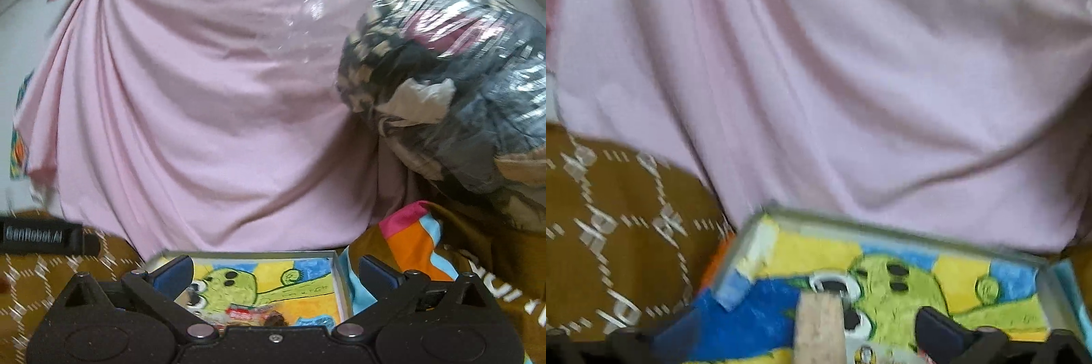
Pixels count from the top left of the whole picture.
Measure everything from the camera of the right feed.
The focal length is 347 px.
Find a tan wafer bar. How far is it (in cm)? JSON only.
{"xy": [819, 346], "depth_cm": 22.1}
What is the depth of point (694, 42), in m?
0.296
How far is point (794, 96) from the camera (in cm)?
34.0
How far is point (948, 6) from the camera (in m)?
0.314
